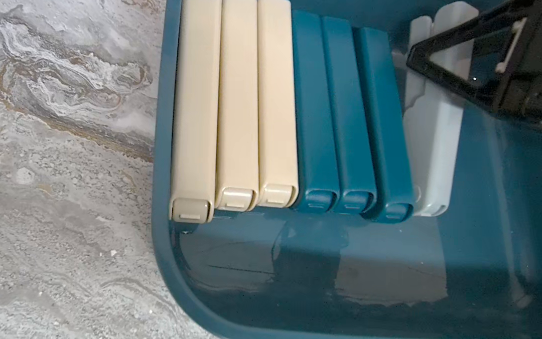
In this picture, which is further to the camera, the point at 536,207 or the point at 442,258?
the point at 536,207

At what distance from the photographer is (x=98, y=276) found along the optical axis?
0.182 meters

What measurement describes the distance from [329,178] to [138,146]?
0.127 meters

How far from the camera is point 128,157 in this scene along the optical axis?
0.690 ft

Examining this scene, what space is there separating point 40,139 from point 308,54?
18.9 cm

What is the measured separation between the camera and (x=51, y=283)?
16.9 cm

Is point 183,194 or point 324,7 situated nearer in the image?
point 183,194

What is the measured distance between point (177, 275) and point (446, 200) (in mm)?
201

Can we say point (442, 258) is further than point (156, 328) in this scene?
Yes

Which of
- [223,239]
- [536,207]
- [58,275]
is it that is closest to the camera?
[58,275]

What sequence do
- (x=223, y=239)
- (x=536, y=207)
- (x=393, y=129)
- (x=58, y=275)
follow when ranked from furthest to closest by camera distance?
(x=536, y=207) > (x=393, y=129) > (x=223, y=239) > (x=58, y=275)

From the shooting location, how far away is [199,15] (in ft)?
0.706

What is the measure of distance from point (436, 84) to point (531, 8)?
6.4 centimetres

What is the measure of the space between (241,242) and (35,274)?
0.422ft

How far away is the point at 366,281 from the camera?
26.3 centimetres

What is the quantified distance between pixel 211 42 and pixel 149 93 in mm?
56

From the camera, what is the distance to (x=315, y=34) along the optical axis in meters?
0.262

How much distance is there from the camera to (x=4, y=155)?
6.91 inches

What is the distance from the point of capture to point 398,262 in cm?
28.0

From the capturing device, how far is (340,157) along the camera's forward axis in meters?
0.235

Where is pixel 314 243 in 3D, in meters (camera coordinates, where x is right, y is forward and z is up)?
(0.029, 0.253, -0.051)

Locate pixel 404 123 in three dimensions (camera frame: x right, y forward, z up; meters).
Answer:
(0.094, 0.274, 0.030)

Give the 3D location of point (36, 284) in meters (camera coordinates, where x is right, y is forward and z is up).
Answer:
(-0.133, 0.166, -0.062)
